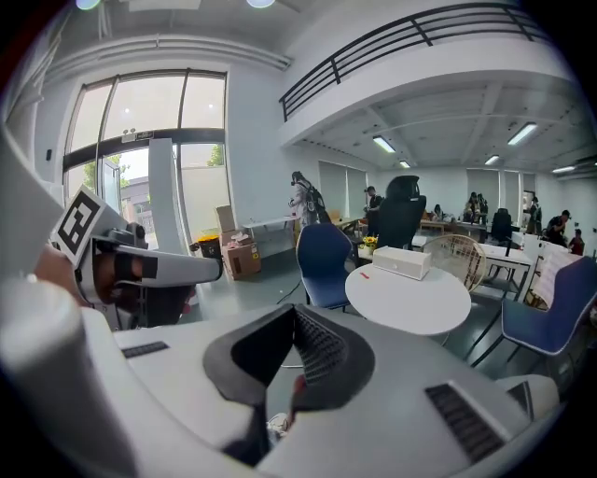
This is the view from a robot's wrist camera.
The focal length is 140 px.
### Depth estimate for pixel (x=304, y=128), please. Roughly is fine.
~86 inches

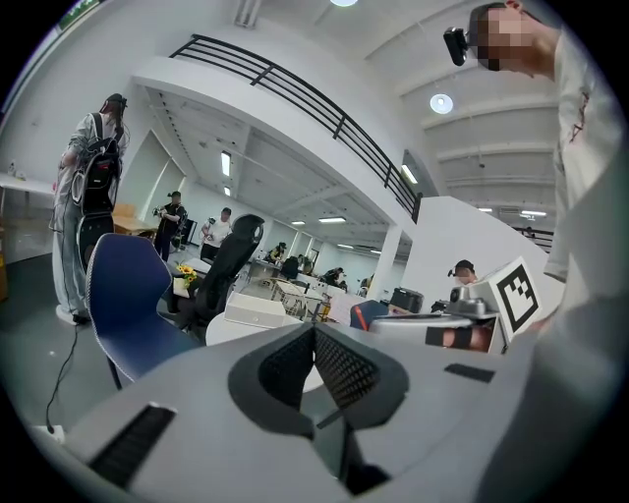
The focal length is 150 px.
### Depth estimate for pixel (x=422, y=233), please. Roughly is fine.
~134 inches

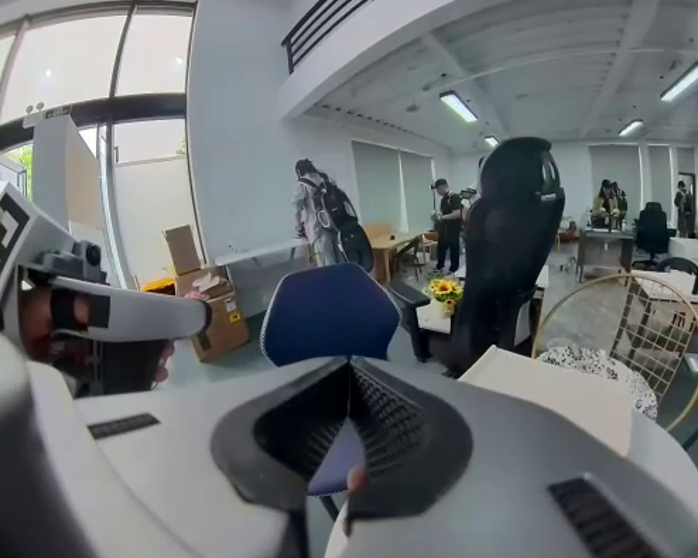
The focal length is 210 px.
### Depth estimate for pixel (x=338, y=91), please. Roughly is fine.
~85 inches

